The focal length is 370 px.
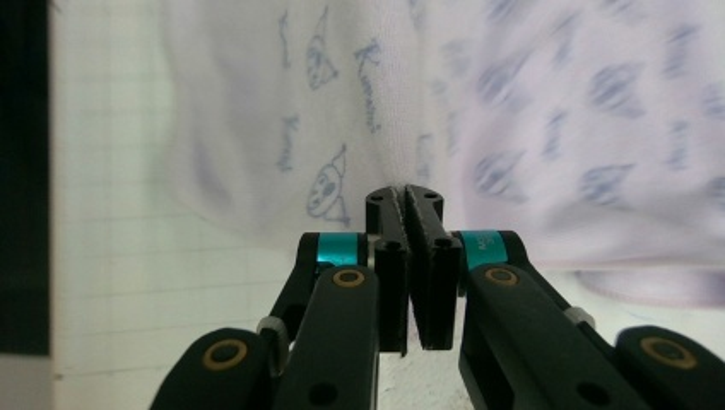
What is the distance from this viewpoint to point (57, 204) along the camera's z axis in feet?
0.643

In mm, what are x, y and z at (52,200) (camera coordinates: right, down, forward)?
(-166, -2, 197)

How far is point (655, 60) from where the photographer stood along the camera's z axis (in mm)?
212

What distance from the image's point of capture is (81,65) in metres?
0.203

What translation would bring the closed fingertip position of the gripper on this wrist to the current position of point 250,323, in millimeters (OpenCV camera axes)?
(-68, 57, 85)

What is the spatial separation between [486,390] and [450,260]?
26 mm

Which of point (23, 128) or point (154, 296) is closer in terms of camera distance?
point (154, 296)

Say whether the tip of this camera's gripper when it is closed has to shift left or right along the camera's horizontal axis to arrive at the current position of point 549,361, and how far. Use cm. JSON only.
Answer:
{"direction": "right", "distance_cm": 1.7}

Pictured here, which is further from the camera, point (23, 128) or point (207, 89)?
point (23, 128)

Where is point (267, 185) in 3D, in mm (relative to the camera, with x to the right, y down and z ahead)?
(-52, -11, 206)

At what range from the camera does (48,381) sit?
187 mm

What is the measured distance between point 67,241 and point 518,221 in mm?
243

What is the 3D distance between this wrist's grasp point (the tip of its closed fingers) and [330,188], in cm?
9.6

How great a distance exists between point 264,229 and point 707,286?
254 millimetres

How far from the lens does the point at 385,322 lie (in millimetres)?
84

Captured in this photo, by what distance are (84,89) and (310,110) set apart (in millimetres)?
124

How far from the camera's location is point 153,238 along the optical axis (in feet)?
0.649

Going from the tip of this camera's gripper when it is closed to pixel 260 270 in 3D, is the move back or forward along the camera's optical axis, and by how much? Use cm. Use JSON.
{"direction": "forward", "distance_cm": 8.8}

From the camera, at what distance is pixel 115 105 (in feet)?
0.665

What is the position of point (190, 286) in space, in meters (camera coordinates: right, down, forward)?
(-0.091, 0.043, 0.197)

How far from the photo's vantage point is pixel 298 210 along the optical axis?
205 millimetres

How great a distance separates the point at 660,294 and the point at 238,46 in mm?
283

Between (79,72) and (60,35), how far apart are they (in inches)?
0.92

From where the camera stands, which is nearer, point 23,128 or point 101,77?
point 101,77

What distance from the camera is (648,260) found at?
8.16 inches
